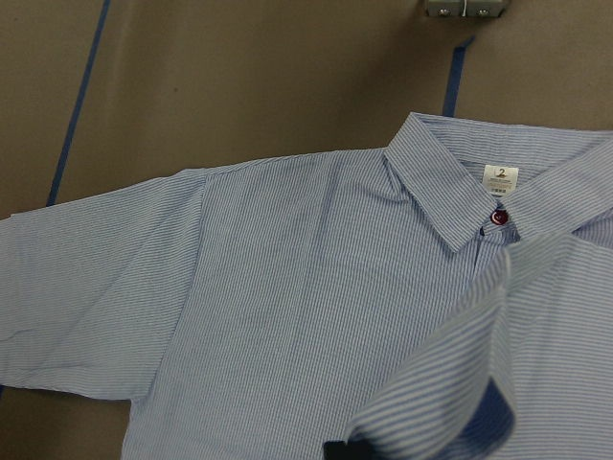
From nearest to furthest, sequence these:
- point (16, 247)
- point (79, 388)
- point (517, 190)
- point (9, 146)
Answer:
point (517, 190) → point (79, 388) → point (16, 247) → point (9, 146)

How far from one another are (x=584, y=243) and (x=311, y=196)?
0.219m

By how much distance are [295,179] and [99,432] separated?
0.991 feet

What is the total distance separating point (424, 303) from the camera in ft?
1.181

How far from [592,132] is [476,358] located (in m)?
0.260

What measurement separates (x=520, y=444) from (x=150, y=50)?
50.3 centimetres

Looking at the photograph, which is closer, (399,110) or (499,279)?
(499,279)

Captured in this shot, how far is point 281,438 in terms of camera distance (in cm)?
36.7

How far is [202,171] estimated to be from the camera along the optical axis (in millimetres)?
436

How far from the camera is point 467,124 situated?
1.240 ft

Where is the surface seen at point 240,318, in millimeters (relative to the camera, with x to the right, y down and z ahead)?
(-60, 81, 398)

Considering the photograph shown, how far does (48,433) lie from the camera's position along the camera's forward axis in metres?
0.431

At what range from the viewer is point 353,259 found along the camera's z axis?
1.253 ft

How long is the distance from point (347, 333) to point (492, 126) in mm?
213

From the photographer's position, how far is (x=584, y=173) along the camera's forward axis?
1.111ft

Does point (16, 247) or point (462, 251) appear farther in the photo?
point (16, 247)

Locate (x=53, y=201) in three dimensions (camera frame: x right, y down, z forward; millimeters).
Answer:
(-276, -29, 480)

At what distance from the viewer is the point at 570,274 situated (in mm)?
327

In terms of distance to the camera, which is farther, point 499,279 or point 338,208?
point 338,208

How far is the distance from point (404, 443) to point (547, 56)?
347mm

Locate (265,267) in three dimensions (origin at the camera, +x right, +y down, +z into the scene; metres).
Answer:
(-0.038, 0.036, 0.403)

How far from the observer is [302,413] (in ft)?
1.205

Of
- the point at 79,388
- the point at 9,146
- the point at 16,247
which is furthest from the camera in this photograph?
the point at 9,146
